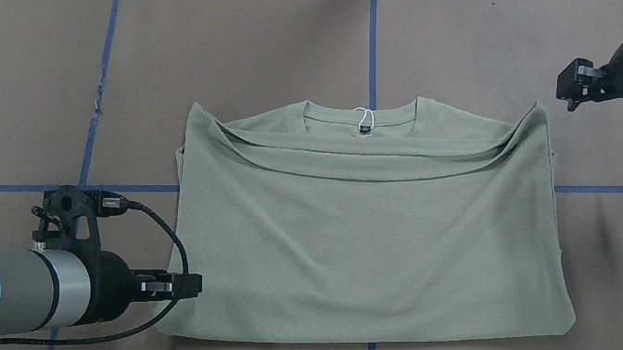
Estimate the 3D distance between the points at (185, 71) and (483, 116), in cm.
44.7
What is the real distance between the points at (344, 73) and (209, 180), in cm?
26.2
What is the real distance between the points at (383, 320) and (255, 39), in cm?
48.6
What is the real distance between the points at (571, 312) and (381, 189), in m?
0.300
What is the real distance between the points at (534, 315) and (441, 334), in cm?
11.9
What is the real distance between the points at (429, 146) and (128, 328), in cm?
46.8
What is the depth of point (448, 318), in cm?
81.8
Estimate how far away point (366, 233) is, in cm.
86.0
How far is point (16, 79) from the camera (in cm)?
95.4
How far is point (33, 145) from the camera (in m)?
0.922
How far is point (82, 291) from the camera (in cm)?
60.3
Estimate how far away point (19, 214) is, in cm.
88.4
